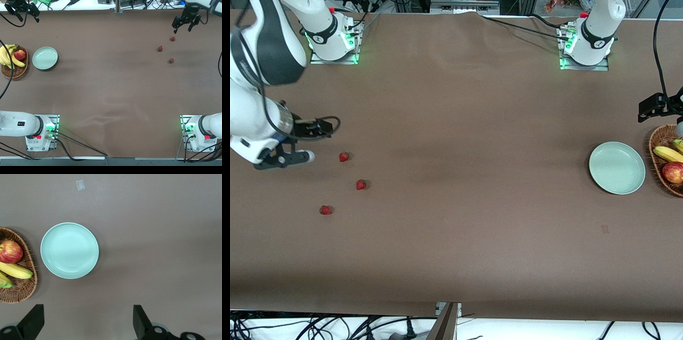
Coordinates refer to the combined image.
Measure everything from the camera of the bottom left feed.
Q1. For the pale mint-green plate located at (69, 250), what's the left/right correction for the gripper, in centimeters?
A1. left: 9.1

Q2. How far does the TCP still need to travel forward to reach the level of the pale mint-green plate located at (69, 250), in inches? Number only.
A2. 14.7

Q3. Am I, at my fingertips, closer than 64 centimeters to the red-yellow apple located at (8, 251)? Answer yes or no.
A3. yes

